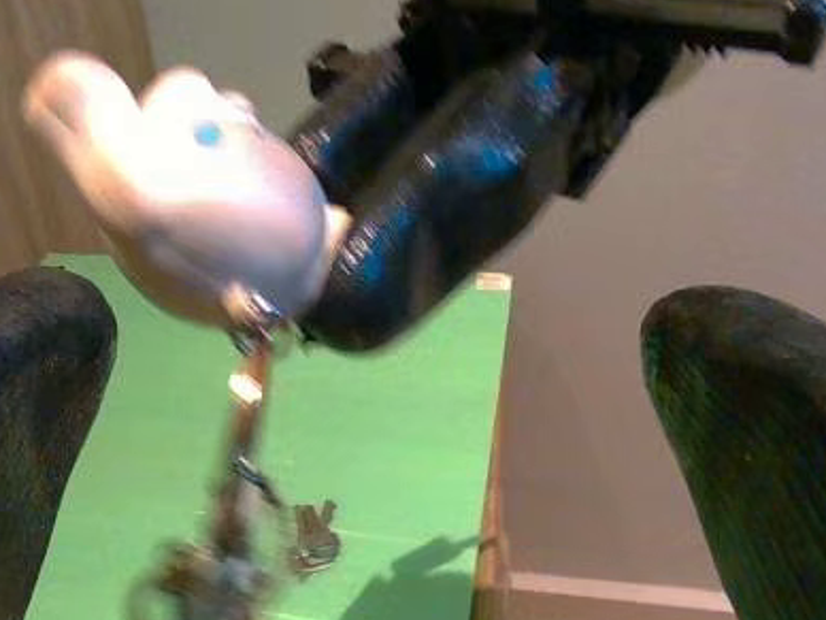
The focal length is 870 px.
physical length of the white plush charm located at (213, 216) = 5 cm.
